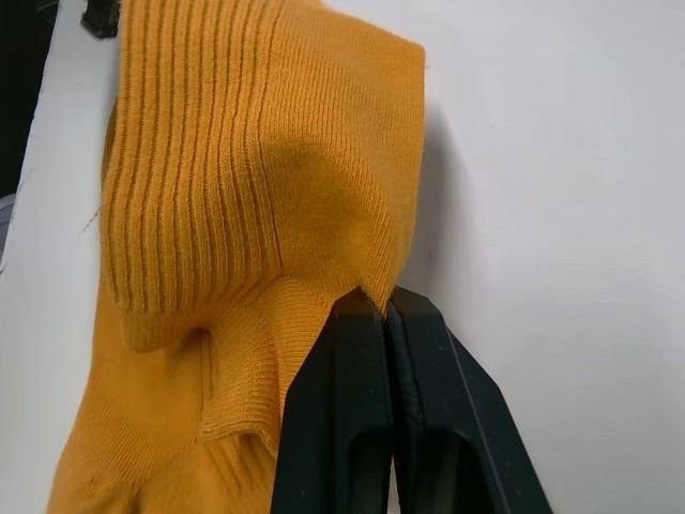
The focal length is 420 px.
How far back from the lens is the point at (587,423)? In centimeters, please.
The camera is 10 cm from the point at (587,423).
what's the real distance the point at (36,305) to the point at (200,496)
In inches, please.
Straight line: 4 in.
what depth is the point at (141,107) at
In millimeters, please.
The depth is 82 mm.
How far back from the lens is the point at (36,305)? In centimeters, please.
Roughly 16 cm from the viewpoint.
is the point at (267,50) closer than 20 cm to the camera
yes
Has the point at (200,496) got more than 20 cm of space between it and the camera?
no
